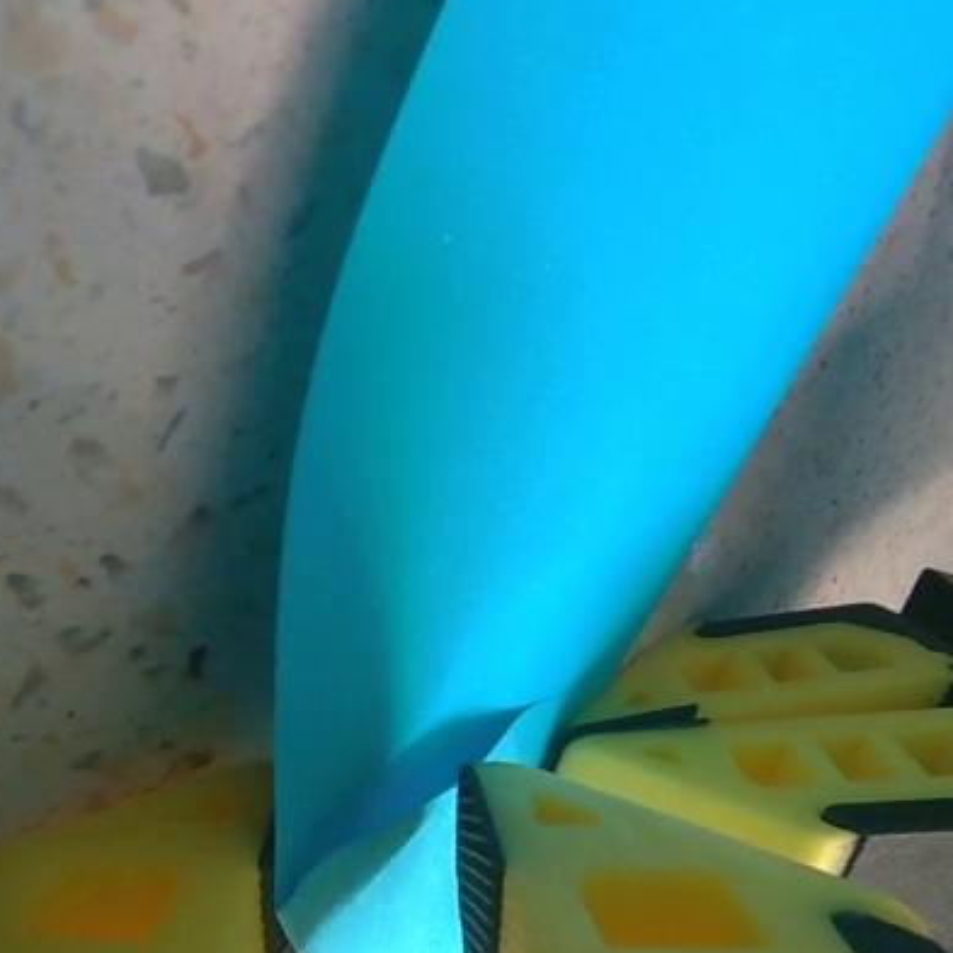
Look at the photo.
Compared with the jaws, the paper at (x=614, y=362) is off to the right.
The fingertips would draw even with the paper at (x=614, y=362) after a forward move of 3.2 cm.
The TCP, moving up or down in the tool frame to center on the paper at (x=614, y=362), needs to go 3.4 cm up.
